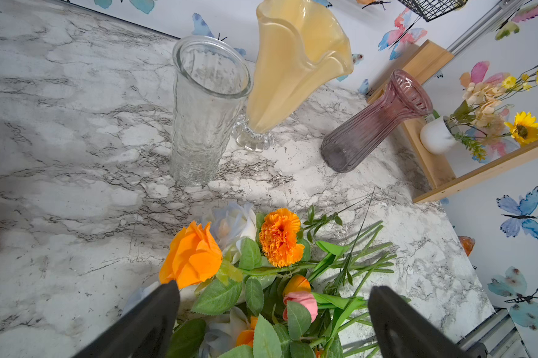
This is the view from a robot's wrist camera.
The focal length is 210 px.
[request] For the pink bud and the yellow vase at x=304, y=51, which is farther from the gripper's fingertips?
a) the yellow vase b) the pink bud
[reply] a) the yellow vase
[request] Pretend the robot grabs the pink bud and brings it to the purple vase at x=404, y=102. Does the gripper carry it left or right in the frame?
a) right b) left
[reply] a) right
[request] Which is it in the photo: is the orange rose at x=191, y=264 to the left or to the right of the purple vase at x=404, y=102?
a) right b) left
[reply] b) left
[request] Considering only the image's vertical axis, to reach the purple vase at x=404, y=102, which way does the orange rose need to move?
a) down b) up
[reply] b) up
